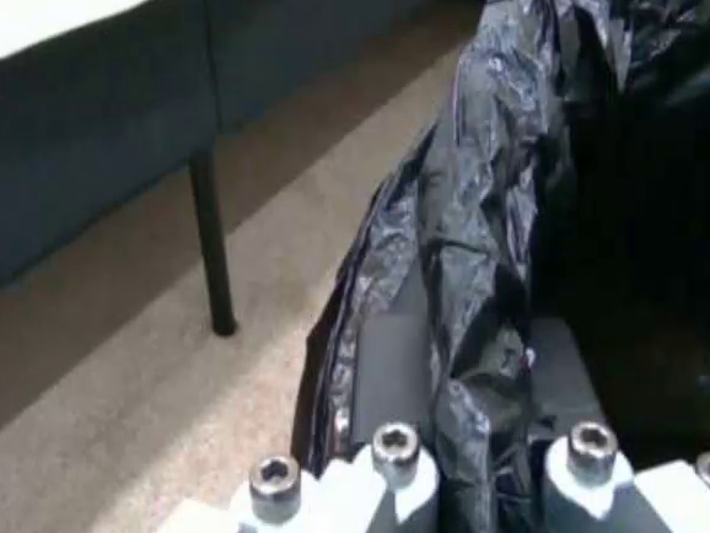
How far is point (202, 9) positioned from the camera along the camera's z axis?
1.685ft

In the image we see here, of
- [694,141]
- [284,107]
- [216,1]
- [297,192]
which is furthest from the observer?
[284,107]

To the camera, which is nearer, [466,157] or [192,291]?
[466,157]

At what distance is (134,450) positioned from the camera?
59.6cm

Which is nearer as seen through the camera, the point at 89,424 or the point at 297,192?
the point at 89,424

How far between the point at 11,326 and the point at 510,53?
697 mm

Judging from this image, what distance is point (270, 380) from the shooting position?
66.1 centimetres

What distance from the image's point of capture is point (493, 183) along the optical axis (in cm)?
11.5

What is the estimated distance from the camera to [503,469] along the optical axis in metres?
0.090

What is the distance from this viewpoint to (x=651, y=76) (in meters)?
0.153

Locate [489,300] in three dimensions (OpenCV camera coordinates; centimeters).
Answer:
(2.3, 0.4, 10.1)

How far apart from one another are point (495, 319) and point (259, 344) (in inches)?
23.89

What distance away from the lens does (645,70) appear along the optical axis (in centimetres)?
15.2

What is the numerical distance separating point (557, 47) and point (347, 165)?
79.8cm

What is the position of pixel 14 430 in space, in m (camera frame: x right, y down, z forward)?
(-0.330, 0.121, 0.604)

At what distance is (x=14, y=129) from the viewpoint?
0.408 metres

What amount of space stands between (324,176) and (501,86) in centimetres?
78.8

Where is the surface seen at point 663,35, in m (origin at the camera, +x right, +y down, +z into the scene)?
(0.079, -0.045, 0.150)

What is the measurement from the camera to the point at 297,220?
0.842m

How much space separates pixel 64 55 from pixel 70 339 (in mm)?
332

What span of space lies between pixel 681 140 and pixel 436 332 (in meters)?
0.108

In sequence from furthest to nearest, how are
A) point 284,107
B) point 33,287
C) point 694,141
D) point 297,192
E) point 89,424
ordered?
point 284,107 → point 297,192 → point 33,287 → point 89,424 → point 694,141

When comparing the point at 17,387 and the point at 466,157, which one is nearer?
the point at 466,157
